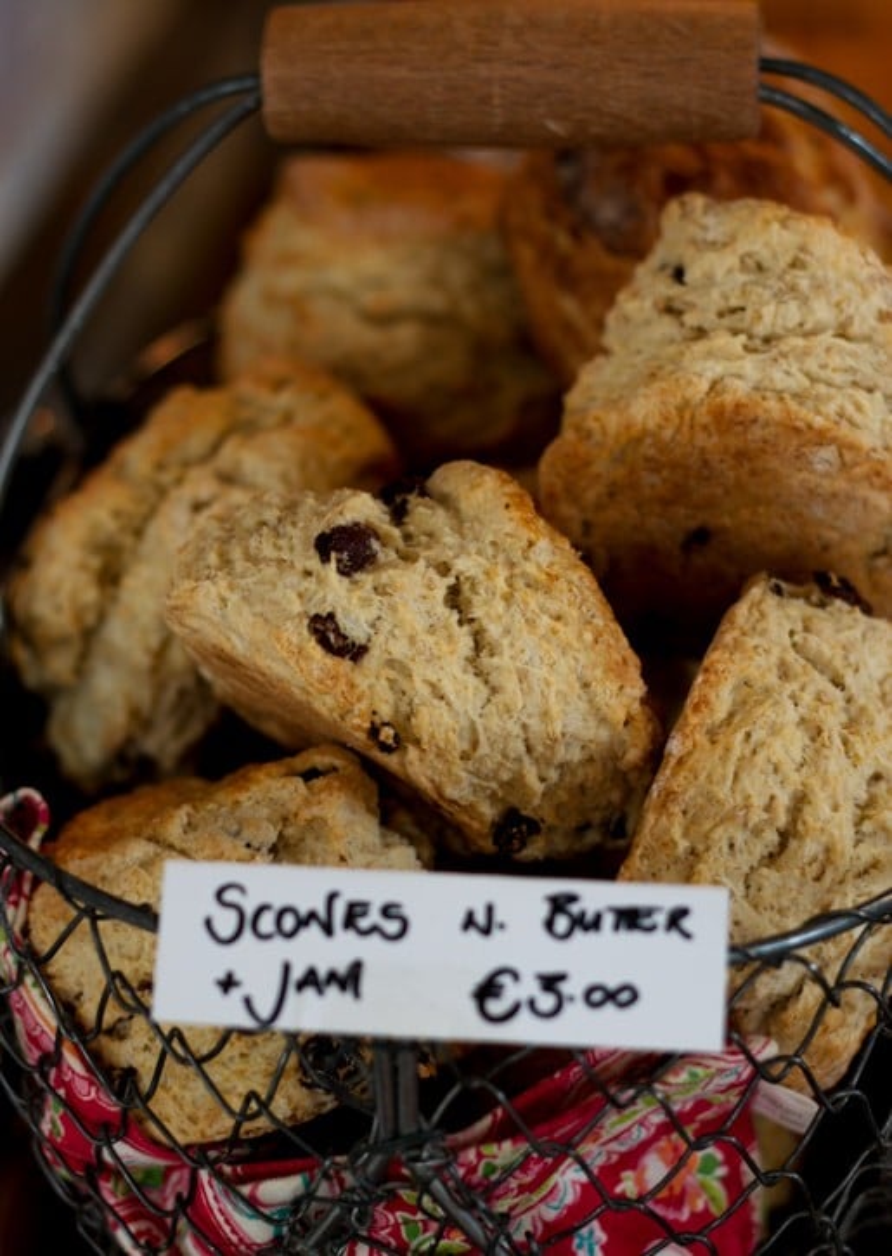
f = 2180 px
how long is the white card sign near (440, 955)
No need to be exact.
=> Looks like 7 centimetres.
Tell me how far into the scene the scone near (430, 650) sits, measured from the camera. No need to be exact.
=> I'd say 31 centimetres.
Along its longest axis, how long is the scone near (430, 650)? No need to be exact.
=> Around 7 centimetres long.
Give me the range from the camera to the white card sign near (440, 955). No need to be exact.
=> Close to 28 centimetres.
